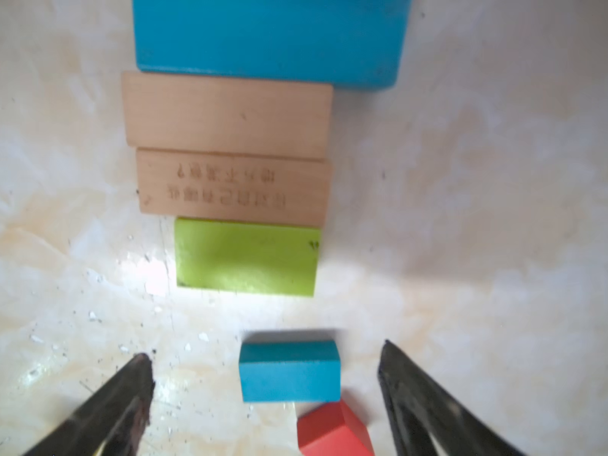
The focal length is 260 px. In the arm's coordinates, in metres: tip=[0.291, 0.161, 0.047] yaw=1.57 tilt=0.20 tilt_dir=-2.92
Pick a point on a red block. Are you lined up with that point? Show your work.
Red block: pixel (333, 432)
Where the gripper would land: (272, 306)
Offset right in the picture: about 0.033 m
Offset up in the picture: about -0.064 m
Picture right, in the arm's axes = (cos(yaw), sin(yaw)) = (cos(1.57), sin(1.57)) = (0.001, 1.000)
Picture up, in the arm's axes = (-sin(yaw), cos(yaw)) = (-1.000, 0.001)
Move = offset right * picture right + offset up * picture up = 0.033 * (0.001, 1.000) + (-0.064) * (-1.000, 0.001) = (0.064, 0.033) m
Goal = tip + move = (0.291, 0.161) + (0.064, 0.033) = (0.355, 0.194) m
Length of the move = sqrt(0.064^2 + 0.033^2) = 0.072 m
Lined up (within 0.02 m)? 0.072 >= 0.02, so no
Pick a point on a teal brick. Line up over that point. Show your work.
Teal brick: pixel (289, 371)
Where the gripper would land: (272, 306)
Offset right in the picture: about 0.009 m
Offset up in the picture: about -0.026 m
Picture right, in the arm's axes = (cos(yaw), sin(yaw)) = (cos(1.57), sin(1.57)) = (0.001, 1.000)
Picture up, in the arm's axes = (-sin(yaw), cos(yaw)) = (-1.000, 0.001)
Move = offset right * picture right + offset up * picture up = 0.009 * (0.001, 1.000) + (-0.026) * (-1.000, 0.001) = (0.026, 0.009) m
Goal = tip + move = (0.291, 0.161) + (0.026, 0.009) = (0.317, 0.170) m
Length of the move = sqrt(0.026^2 + 0.009^2) = 0.028 m
Lined up before moving (within 0.02 m)? 0.028 >= 0.02, so no
